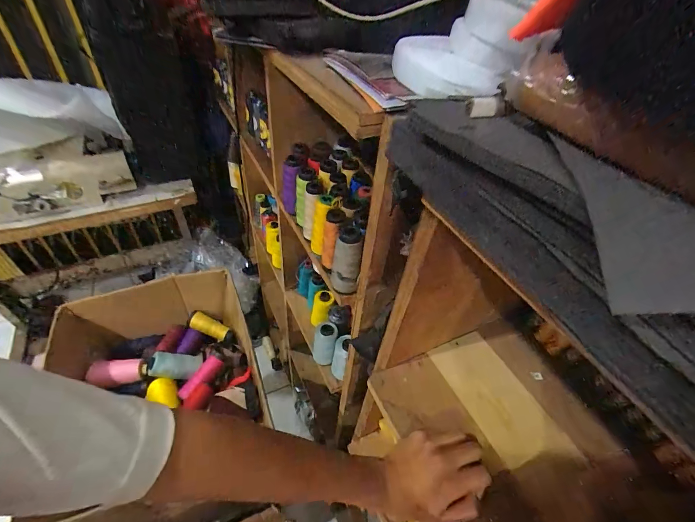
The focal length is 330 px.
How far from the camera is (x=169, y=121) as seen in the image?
1257 mm

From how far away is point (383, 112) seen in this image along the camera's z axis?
33.3 centimetres

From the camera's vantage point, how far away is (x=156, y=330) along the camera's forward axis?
859 mm

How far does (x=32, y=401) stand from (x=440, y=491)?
364mm

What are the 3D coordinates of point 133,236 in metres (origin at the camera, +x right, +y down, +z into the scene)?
(-1.114, -0.129, 1.712)

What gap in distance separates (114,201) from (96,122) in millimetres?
250

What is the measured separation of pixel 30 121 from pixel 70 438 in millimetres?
1175

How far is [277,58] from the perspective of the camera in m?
0.480

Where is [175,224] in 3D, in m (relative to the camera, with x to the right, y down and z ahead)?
(-0.922, -0.197, 1.761)

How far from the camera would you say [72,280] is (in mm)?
1555

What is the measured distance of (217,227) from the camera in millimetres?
1555

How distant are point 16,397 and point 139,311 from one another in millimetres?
715

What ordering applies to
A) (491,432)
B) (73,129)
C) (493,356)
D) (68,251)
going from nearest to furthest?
(491,432) < (493,356) < (73,129) < (68,251)

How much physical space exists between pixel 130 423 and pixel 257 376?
0.576 metres

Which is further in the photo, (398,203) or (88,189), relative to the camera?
(88,189)

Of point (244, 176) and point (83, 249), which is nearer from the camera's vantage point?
point (244, 176)

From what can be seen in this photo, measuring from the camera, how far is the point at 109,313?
822 mm

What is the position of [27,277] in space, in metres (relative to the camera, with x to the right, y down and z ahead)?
(-1.450, 0.075, 1.489)

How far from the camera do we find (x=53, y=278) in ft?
5.029

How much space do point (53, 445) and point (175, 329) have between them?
2.368 feet

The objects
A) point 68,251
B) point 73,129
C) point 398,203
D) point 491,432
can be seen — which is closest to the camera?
point 398,203

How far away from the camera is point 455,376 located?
0.491 metres

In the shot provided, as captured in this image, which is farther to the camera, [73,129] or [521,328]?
[73,129]
